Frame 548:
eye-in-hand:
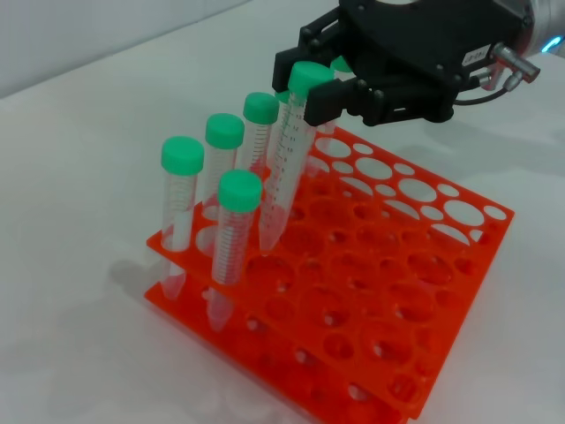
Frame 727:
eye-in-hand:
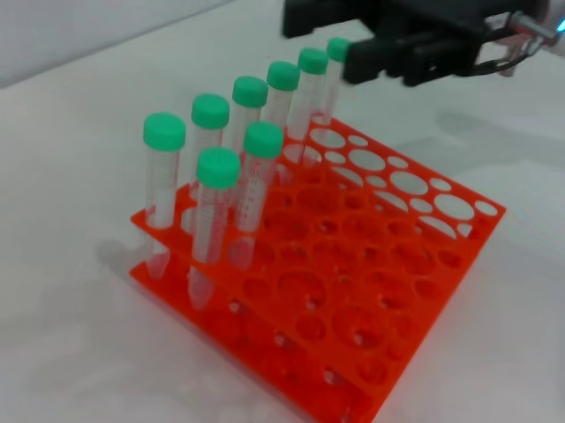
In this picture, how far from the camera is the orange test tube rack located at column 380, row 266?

about 31.9 cm

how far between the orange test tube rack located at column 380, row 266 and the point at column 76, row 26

about 38.8 cm

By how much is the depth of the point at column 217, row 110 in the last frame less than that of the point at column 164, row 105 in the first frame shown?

23.8 cm

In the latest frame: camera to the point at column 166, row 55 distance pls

about 57.1 cm

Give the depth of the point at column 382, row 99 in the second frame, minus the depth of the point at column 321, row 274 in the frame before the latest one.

29.8 cm

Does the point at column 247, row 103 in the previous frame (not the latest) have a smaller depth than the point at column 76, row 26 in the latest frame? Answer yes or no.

yes

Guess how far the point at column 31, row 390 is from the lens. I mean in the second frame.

about 26.4 cm

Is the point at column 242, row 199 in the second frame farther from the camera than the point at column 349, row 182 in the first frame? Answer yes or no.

no

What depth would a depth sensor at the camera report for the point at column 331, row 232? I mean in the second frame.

about 34.1 cm

